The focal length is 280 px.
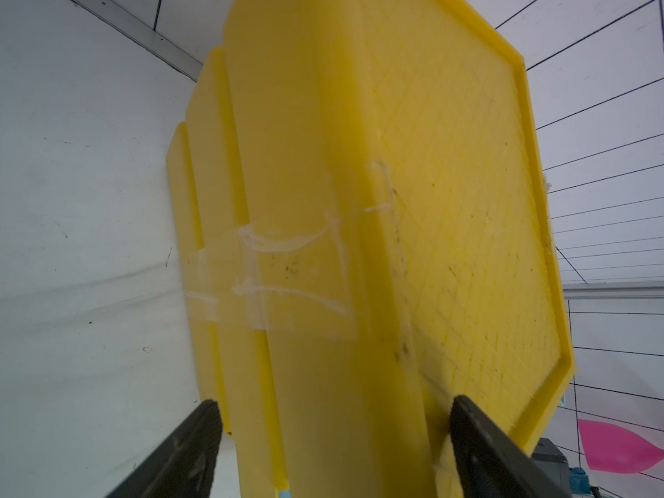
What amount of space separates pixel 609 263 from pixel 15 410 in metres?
0.838

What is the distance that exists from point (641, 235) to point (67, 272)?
0.726m

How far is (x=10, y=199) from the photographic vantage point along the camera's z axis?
183 mm

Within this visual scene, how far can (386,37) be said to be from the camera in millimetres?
96

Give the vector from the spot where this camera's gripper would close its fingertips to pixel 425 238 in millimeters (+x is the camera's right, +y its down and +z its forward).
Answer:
(34, -54, 3)

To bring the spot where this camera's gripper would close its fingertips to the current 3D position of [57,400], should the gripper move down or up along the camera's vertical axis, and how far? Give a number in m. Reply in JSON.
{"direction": "down", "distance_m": 0.045}

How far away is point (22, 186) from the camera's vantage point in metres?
0.187

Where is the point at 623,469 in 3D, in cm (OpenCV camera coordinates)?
(54.1, 38.4, 52.6)

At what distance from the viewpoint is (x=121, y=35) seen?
0.238m

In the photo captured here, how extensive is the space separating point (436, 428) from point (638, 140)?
0.387 metres

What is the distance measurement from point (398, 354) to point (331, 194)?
44 millimetres

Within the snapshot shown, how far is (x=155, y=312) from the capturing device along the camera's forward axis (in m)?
0.226

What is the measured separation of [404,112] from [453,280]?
6.1 centimetres

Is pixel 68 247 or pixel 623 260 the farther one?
pixel 623 260

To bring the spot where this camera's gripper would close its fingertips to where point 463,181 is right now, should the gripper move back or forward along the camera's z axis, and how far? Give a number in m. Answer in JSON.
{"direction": "forward", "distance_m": 0.027}

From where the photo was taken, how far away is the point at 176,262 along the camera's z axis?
0.241 m

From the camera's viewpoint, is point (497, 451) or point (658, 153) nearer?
point (497, 451)

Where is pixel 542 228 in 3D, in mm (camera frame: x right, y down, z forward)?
(142, -13, 192)

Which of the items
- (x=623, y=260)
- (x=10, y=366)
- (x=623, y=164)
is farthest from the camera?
(x=623, y=260)

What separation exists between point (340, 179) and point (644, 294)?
854 millimetres

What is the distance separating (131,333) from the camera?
8.44 inches

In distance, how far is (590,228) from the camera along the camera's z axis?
45.8cm

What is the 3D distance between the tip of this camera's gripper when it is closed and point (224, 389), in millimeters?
110

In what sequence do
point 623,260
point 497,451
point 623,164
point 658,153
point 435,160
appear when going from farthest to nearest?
point 623,260 → point 623,164 → point 658,153 → point 435,160 → point 497,451

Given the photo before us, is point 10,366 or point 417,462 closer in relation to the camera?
point 417,462

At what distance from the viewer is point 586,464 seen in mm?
564

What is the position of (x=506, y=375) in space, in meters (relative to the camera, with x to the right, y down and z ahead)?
(0.080, 0.055, 0.130)
